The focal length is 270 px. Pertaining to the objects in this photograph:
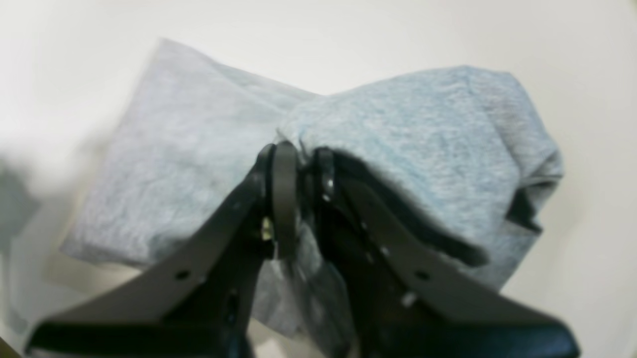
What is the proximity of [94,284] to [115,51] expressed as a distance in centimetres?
17.0

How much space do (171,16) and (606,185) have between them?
1.323 ft

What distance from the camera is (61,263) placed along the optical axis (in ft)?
0.617

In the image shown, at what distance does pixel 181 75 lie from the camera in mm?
201

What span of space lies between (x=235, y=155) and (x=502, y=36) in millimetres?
258

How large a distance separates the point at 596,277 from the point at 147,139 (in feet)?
1.258

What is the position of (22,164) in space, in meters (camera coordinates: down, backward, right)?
(-0.010, -0.190, -0.211)

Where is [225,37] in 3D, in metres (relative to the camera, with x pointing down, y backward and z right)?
(-0.113, -0.217, -0.074)

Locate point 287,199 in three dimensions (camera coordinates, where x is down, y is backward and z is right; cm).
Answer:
(0.7, -9.1, -1.1)

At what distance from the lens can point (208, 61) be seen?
0.208 metres

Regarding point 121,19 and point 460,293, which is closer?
point 460,293

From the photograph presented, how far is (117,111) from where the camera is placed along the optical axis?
20.0cm

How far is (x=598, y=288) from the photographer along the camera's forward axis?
237mm

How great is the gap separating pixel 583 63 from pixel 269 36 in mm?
292

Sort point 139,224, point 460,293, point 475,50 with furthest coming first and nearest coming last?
point 475,50 → point 139,224 → point 460,293

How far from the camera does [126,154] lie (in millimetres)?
181

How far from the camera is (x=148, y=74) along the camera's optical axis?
202 mm

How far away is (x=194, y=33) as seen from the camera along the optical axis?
0.699 ft

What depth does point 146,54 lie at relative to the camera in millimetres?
207

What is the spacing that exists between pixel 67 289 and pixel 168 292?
20.6 cm

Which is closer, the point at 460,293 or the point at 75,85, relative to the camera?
the point at 460,293

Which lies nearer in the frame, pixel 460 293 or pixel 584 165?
pixel 460 293

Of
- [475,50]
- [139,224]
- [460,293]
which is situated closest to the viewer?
[460,293]
